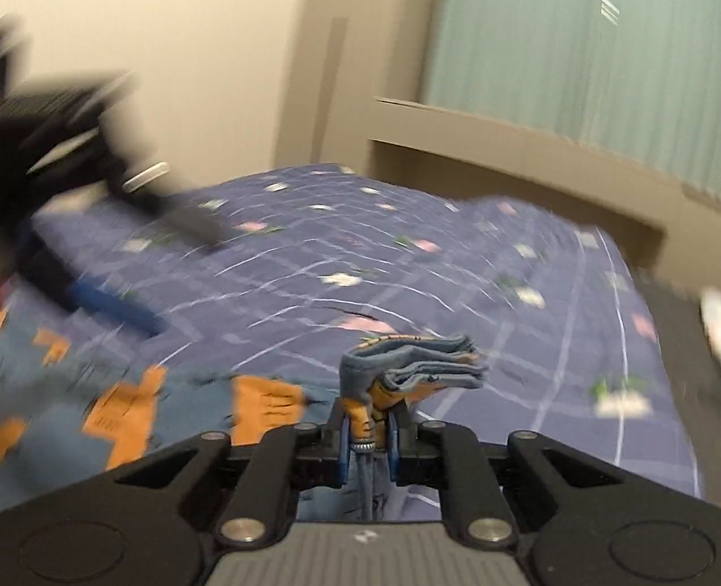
camera range to pixel (x=569, y=149)	1.45 m
pixel (x=512, y=120) or pixel (x=577, y=184) in front	Pixel (x=577, y=184)
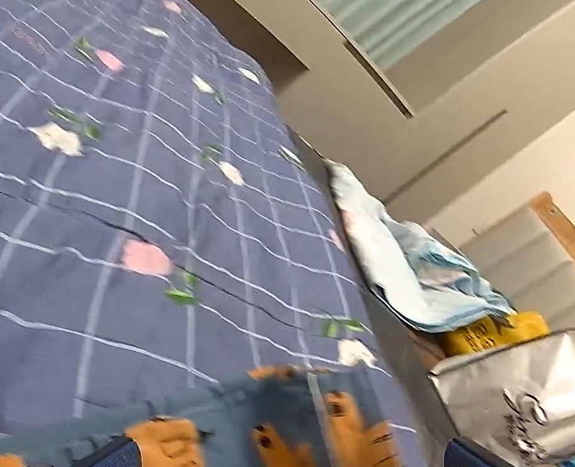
camera range to pixel (x=67, y=304)	0.24 m
pixel (x=555, y=50) or pixel (x=460, y=398) in front	Pixel (x=460, y=398)
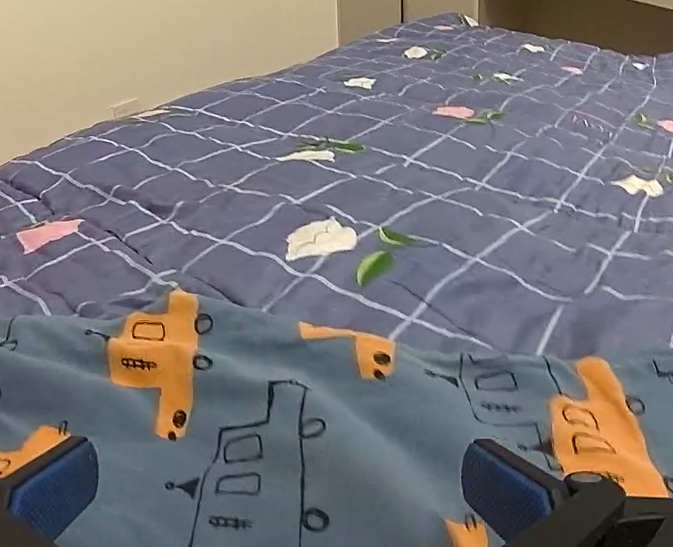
camera range to pixel (x=488, y=531)	0.16 m
pixel (x=116, y=244) or pixel (x=141, y=199) in front	Pixel (x=116, y=244)
